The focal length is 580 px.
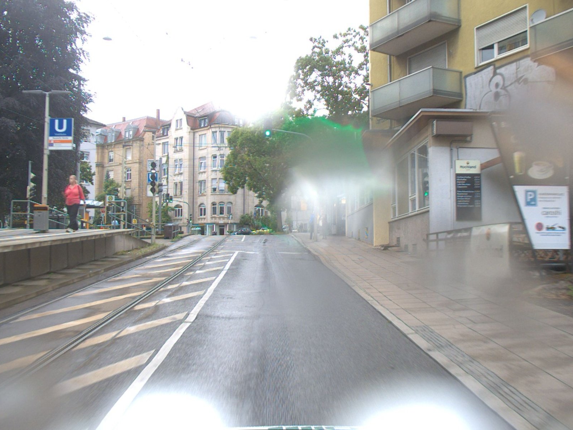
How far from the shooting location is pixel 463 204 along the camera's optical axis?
18229mm

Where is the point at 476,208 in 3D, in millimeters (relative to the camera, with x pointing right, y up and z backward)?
(5966, 212, -18217)

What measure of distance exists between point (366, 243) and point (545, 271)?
17.0m

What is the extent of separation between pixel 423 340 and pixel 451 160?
12.4 m

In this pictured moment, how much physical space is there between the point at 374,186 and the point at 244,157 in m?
46.3

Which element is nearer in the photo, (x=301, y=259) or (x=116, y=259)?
(x=116, y=259)

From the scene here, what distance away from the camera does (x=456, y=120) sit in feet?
58.5

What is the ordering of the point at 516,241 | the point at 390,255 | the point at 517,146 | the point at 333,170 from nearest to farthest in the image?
1. the point at 517,146
2. the point at 516,241
3. the point at 390,255
4. the point at 333,170

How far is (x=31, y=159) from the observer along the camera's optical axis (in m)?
37.9

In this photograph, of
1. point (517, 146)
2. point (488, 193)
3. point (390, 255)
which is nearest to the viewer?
point (517, 146)

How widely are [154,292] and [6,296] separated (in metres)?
2.37

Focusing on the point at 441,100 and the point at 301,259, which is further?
the point at 441,100

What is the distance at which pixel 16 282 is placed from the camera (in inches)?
435

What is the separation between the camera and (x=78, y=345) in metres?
6.17

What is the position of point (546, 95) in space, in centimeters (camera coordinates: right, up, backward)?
(861, 377, -1917)

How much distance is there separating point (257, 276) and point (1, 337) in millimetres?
7805

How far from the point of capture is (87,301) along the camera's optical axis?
932 centimetres

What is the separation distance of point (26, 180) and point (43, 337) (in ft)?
112

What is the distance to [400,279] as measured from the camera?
1304cm

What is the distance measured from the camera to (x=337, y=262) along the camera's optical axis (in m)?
18.4

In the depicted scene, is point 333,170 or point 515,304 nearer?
point 515,304

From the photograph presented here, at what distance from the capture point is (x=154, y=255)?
2066 centimetres

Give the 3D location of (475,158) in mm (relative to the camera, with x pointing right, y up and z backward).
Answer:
(6016, 1724, -18389)
